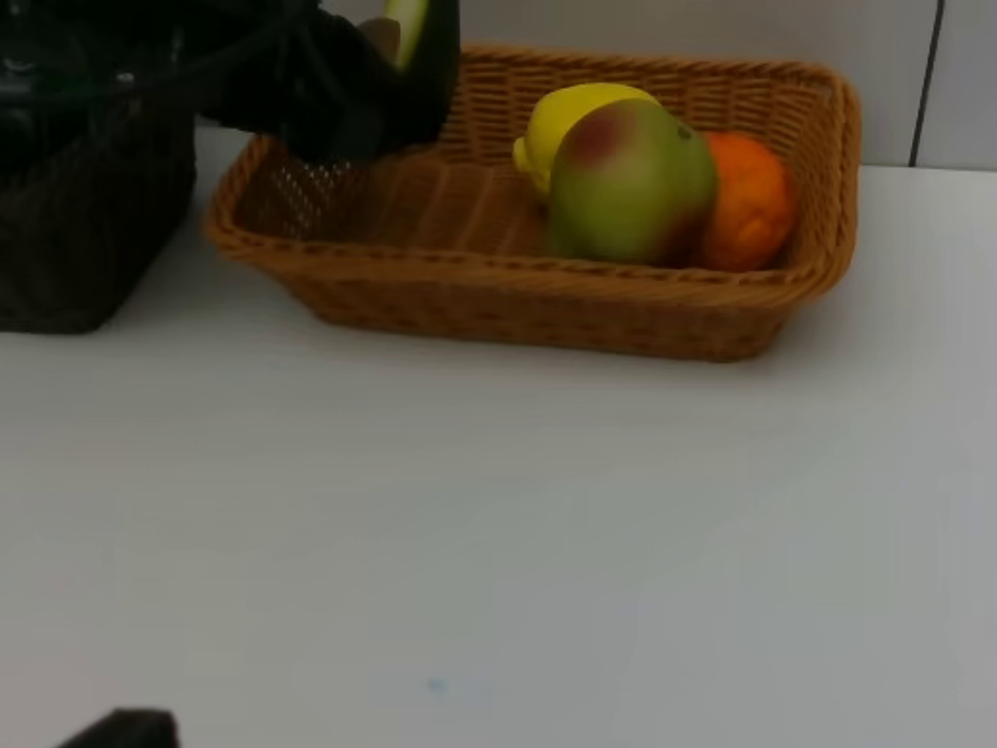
- The dark basket at (x=87, y=220) doesn't move. Which way, right or left, does the orange at (x=751, y=225) need to travel in the image to reach it?
- left
- Seen from the wrist camera, is moving the orange at (x=751, y=225) toward the tan basket at (x=366, y=222) a move to the right or to the left?
- left
